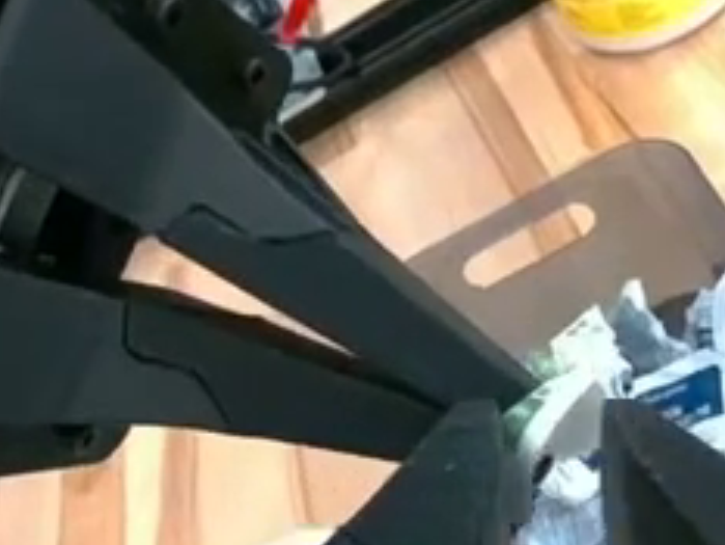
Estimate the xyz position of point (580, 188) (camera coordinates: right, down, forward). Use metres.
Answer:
(0.085, -0.033, 0.387)

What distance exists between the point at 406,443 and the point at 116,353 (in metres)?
0.036

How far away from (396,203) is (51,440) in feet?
1.417

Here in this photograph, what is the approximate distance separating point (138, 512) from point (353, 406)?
1.367ft

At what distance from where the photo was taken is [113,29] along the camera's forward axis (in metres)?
0.117

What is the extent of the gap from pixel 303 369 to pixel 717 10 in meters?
0.469

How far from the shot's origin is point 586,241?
396mm

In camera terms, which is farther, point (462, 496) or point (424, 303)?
point (424, 303)

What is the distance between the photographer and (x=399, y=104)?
630 mm

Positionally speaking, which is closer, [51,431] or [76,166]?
[76,166]

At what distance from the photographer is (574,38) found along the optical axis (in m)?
0.571

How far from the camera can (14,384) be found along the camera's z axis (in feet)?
0.403

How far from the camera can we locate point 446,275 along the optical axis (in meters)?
0.404

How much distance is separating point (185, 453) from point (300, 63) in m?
0.273

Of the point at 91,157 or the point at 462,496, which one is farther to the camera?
the point at 91,157

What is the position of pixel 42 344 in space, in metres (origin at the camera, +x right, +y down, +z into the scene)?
(-0.037, 0.008, 0.122)

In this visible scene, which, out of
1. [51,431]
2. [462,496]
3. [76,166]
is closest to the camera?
[462,496]

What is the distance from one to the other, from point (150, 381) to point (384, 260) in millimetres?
31

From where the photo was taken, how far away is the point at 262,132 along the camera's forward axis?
155mm

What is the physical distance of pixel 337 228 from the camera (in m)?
0.123

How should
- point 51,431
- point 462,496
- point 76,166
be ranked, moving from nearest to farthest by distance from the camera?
point 462,496 < point 76,166 < point 51,431

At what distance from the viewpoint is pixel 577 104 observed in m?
0.544

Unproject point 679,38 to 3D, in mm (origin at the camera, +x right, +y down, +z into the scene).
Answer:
(171, -126, 531)
